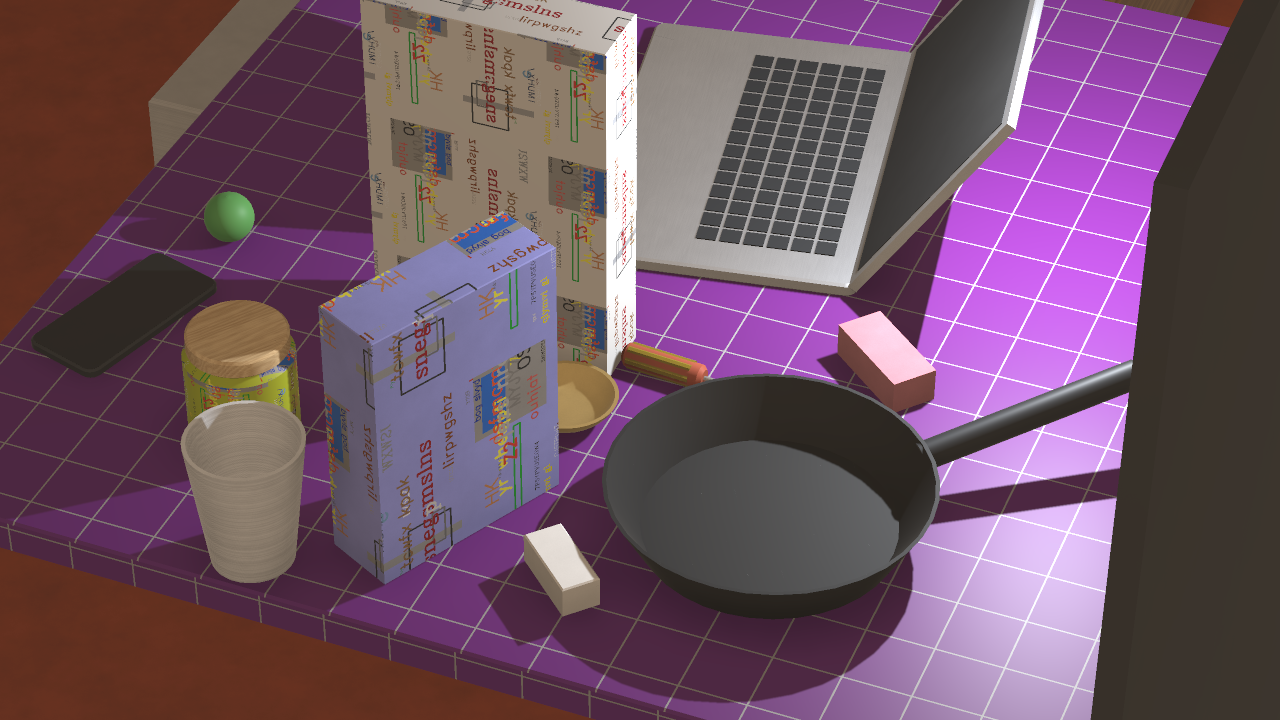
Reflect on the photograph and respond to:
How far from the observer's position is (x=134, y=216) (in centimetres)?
281.9

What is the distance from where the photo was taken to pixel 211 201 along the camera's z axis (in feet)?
9.106

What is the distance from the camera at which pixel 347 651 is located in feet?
11.578

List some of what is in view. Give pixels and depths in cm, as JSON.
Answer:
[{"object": "jar", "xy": [239, 358], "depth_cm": 252.8}, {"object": "cup", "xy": [247, 486], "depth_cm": 241.0}]

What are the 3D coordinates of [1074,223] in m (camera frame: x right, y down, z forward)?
(0.347, -0.109, 2.816)

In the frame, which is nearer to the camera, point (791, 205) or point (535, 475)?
point (535, 475)

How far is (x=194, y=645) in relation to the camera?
139.17 inches

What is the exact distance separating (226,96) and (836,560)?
0.756 meters

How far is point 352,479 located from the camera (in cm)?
244.9

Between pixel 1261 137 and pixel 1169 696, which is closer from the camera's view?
pixel 1261 137

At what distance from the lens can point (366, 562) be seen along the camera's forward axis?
8.162 feet

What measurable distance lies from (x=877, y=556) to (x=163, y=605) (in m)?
1.266

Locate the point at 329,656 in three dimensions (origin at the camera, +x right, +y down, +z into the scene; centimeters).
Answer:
(-31.0, 29.6, 352.3)

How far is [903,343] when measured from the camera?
265.1cm

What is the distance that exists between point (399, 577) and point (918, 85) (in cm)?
68.6

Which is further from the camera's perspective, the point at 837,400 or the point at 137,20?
the point at 137,20

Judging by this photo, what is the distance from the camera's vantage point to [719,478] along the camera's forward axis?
256.6 cm

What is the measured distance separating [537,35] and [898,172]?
0.419 m
